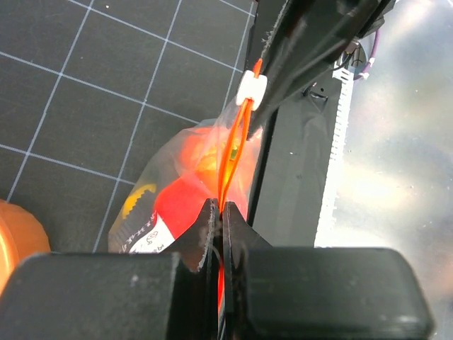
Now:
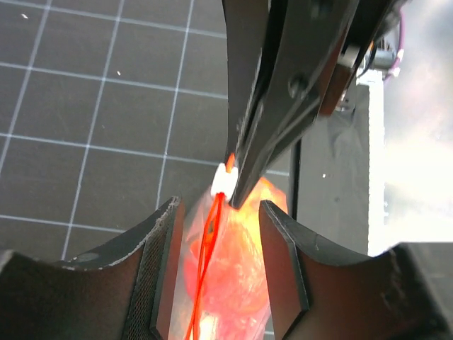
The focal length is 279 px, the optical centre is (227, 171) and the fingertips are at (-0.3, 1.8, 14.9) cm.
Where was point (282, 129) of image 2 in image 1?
[310, 58]
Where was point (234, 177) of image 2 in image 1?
[263, 84]
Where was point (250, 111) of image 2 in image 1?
[280, 25]
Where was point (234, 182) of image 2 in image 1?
[263, 89]
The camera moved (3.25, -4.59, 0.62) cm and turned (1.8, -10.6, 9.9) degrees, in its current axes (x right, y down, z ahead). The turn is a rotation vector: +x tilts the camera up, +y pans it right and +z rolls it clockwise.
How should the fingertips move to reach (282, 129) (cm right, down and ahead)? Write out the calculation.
Match in image 1: (310, 58)
Lens distortion: small
With the camera's turn undone = (310, 58) rotated by (-1.8, 10.6, -9.9) degrees = (346, 43)
Parallax in y = 43 - 129 = -86 px
Pixels from centre = 43 - 171 = -128 px
Depth = (focal length × move down - pixels from centre × move ahead) / parallax = (279 × (-4.59) - (-128) × 0.62) / (-86) = (-1280.61 - (-79.36)) / (-86) = -1201.25 / (-86) = 14.0 cm
Right of the camera = (x - centre x) × depth / focal length = (282 - 227) × 14.0 / 279 = 2.8 cm
Down from the camera = (y - centre y) × depth / focal length = (129 - 171) × 14.0 / 279 = -2.1 cm
Offset = (right, down, depth) - fingertips = (2.8, -2.1, 14.0) - (-0.3, 1.8, 14.9) = (3.1, -3.9, -0.9) cm
If I closed now, would that point be between the fingertips? no
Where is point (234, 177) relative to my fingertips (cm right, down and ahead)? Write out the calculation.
Match in image 1: (263, 84)
Lens distortion: small
With the camera's turn undone = (263, 84) rotated by (-1.8, 10.6, -9.9) degrees = (301, 81)
Parallax in y = 81 - 177 = -96 px
Pixels from centre = 81 - 171 = -90 px
Depth = (focal length × move down - pixels from centre × move ahead) / parallax = (279 × (-4.59) - (-90) × 0.62) / (-96) = (-1280.61 - (-55.8)) / (-96) = -1224.81 / (-96) = 12.8 cm
Right of the camera = (x - centre x) × depth / focal length = (234 - 227) × 12.8 / 279 = 0.3 cm
Down from the camera = (y - centre y) × depth / focal length = (177 - 171) × 12.8 / 279 = 0.3 cm
Offset = (right, down, depth) - fingertips = (0.3, 0.3, 12.8) - (-0.3, 1.8, 14.9) = (0.6, -1.5, -2.1) cm
If I closed now, would that point be between the fingertips? no
